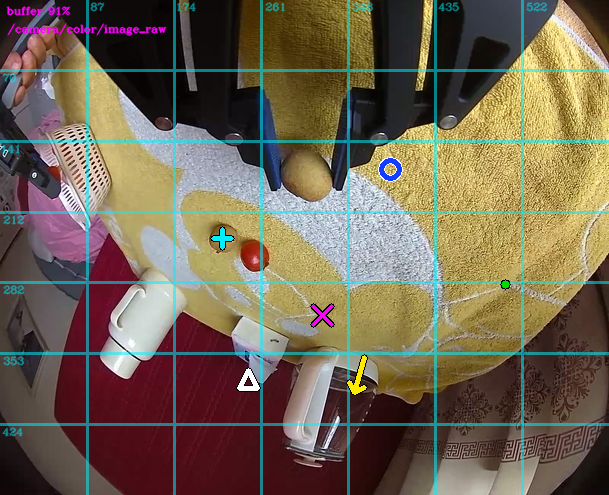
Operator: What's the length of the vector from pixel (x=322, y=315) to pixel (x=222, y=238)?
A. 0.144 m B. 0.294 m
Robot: A. 0.144 m
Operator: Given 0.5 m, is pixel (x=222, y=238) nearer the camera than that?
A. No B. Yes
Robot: B. Yes
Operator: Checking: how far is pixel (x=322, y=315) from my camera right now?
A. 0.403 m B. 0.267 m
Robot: B. 0.267 m
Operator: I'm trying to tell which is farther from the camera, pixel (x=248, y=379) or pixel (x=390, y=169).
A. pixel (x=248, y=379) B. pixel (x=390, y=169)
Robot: A. pixel (x=248, y=379)
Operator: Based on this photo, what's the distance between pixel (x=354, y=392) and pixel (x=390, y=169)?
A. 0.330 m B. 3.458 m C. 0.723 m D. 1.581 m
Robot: A. 0.330 m
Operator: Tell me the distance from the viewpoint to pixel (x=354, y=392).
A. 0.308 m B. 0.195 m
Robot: A. 0.308 m
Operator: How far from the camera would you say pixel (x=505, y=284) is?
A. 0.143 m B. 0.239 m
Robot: A. 0.143 m
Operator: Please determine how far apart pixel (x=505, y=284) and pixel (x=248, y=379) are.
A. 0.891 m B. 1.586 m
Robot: A. 0.891 m
